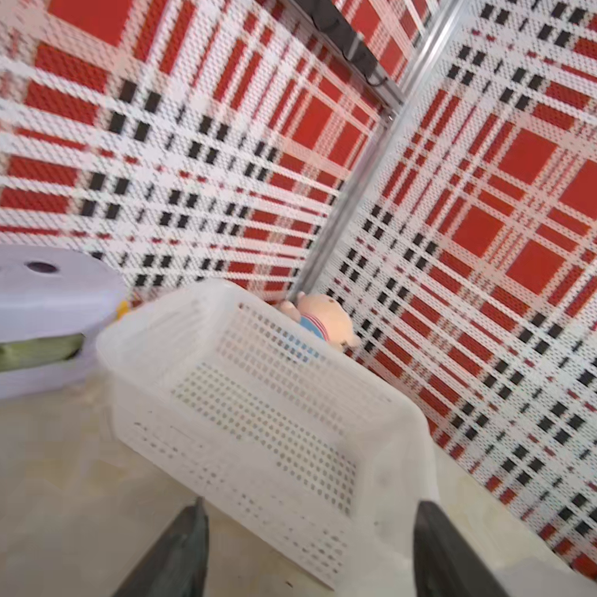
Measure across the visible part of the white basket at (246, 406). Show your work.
Actual span: about 24.5 cm
Edges: (214, 504), (326, 344)
Span in the image = sqrt((326 - 214)^2 + (504 - 344)^2) = 195 px
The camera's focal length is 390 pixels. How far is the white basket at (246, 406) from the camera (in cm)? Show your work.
Depth = focal length * actual span / span in the image = 390 * 24.5 / 195 = 49.0 cm
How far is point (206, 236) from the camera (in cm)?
63.9
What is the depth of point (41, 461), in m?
0.338
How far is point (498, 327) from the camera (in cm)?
72.1
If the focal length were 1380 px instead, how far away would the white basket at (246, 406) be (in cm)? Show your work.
Depth = focal length * actual span / span in the image = 1380 * 24.5 / 195 = 173.4 cm
